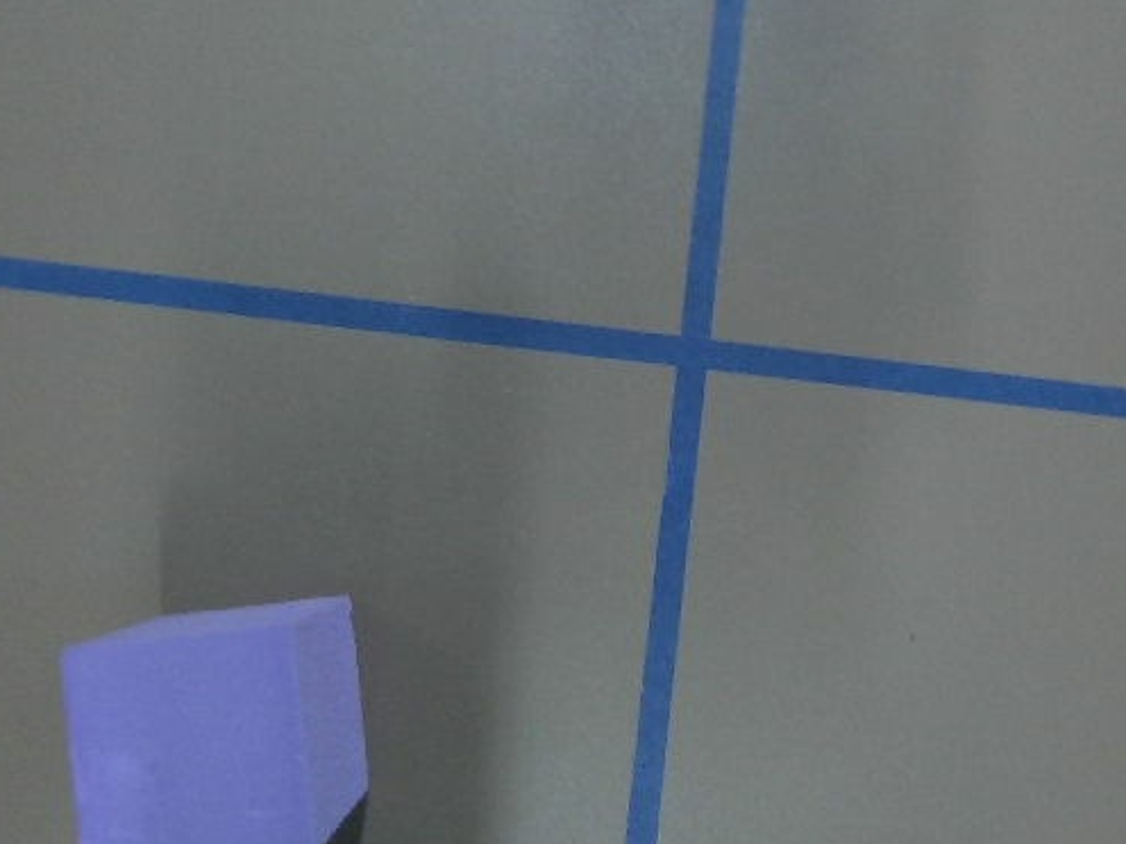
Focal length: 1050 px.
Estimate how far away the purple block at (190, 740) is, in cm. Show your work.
Physical size ≈ 7.9 cm
Edges: (71, 755), (362, 721)
Size in pixels = √((362 − 71)² + (755 − 721)²) = 293 px
Distance = focal length × physical size / size in pixels = 1050 × 7.9 / 293 = 28.3 cm
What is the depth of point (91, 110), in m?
0.338
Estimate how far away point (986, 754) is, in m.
0.342
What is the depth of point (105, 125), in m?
0.338
